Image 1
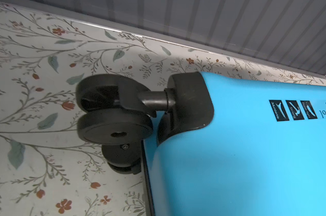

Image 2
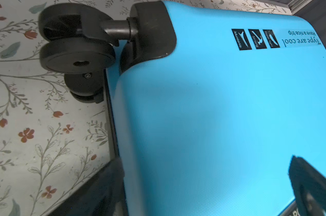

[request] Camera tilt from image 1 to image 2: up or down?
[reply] down
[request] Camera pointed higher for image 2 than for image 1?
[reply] no
